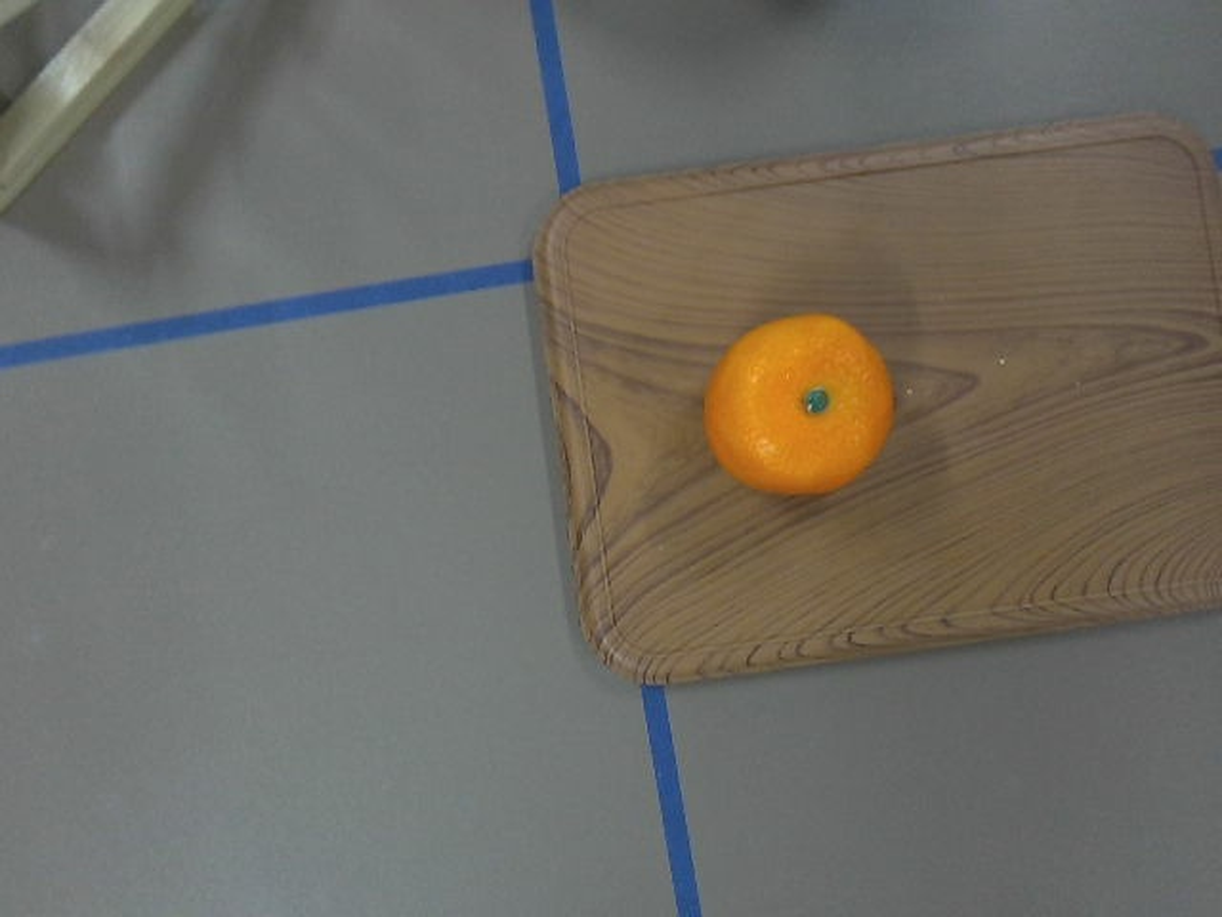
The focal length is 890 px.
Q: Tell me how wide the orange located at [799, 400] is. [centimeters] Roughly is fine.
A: Around 7 cm
